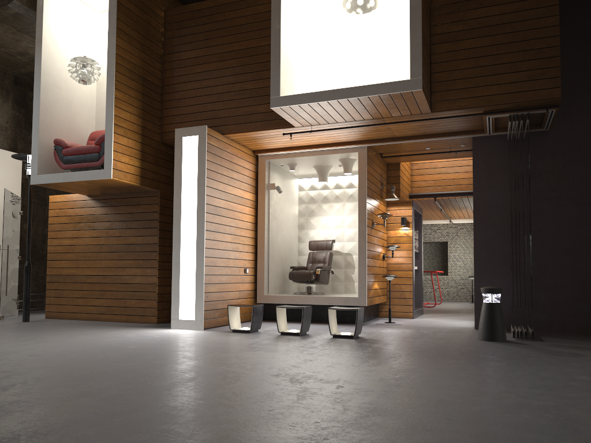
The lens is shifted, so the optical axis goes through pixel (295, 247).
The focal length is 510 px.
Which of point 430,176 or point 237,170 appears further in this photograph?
point 430,176

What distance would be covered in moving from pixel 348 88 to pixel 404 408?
4481mm

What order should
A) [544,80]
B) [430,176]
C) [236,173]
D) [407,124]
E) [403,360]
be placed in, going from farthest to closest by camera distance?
[430,176]
[236,173]
[407,124]
[544,80]
[403,360]

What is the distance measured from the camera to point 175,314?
775 cm

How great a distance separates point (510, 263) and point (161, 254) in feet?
18.1

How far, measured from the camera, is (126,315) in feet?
28.6

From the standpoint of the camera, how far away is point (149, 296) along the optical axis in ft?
28.0

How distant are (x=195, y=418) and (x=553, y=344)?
16.5 feet

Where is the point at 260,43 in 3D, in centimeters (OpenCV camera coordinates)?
(-56, -320, 804)

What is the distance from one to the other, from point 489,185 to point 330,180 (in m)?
3.49

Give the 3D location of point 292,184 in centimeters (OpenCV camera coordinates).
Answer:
(-7, -128, 1050)

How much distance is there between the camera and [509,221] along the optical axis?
24.4ft

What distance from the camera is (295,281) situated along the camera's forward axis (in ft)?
32.3

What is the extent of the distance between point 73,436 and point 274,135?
6344 mm

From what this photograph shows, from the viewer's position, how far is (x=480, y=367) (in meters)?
4.62

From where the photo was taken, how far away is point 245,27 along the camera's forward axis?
26.7ft

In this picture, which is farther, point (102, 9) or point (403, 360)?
point (102, 9)

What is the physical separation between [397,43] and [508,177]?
2.71 meters

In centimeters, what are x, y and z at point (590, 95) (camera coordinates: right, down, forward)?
(436, -224, 757)

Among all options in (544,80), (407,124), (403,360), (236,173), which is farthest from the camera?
(236,173)

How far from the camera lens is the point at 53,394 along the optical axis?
3461 millimetres

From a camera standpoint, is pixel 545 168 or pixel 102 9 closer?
pixel 545 168

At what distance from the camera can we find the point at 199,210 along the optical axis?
7.70 meters
